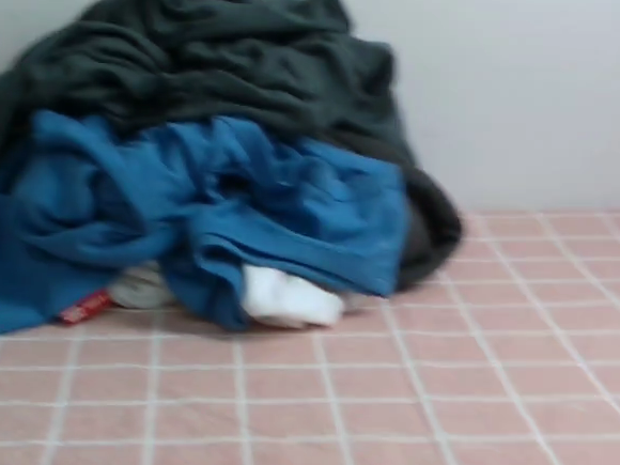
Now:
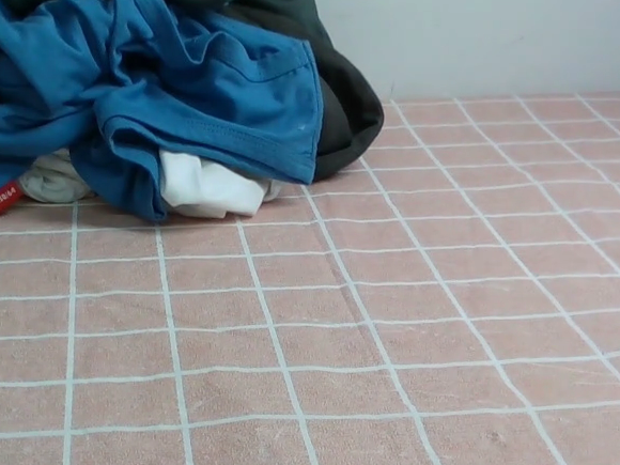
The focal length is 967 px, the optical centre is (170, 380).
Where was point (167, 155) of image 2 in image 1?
[250, 269]
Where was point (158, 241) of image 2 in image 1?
[237, 349]
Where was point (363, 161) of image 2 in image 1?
[443, 274]
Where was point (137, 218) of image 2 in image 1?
[218, 326]
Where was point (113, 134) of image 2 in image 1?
[201, 249]
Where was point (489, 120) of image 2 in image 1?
[568, 233]
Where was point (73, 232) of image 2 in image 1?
[156, 338]
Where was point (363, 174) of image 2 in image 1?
[442, 287]
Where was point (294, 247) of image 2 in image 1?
[368, 359]
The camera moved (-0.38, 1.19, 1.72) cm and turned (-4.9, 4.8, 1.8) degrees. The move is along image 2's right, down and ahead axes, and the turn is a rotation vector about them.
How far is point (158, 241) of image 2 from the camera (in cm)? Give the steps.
Match in image 1: (237, 349)
Lens distortion: small
With the camera's turn undone = (237, 349) rotated by (4.9, -4.8, -1.8) degrees = (154, 265)
Shift in y = 265 − 241 = 24 px
Pixels from centre = 265 − 380 = -115 px
Depth = (focal length × move down − pixels from centre × move ahead) / shift = (967 × 1.19 − (-115) × 1.72) / 24 = (1150.73 − (-197.8)) / 24 = 1348.53 / 24 = 56.2 cm
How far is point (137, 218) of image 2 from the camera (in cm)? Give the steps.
Match in image 1: (218, 326)
Lens distortion: small
With the camera's turn undone = (218, 326) rotated by (4.9, -4.8, -1.8) degrees = (134, 242)
Shift in y = 242 − 218 = 24 px
Pixels from centre = 242 − 380 = -138 px
Depth = (focal length × move down − pixels from centre × move ahead) / shift = (967 × 1.19 − (-138) × 1.72) / 24 = (1150.73 − (-237.36)) / 24 = 1388.09 / 24 = 57.8 cm
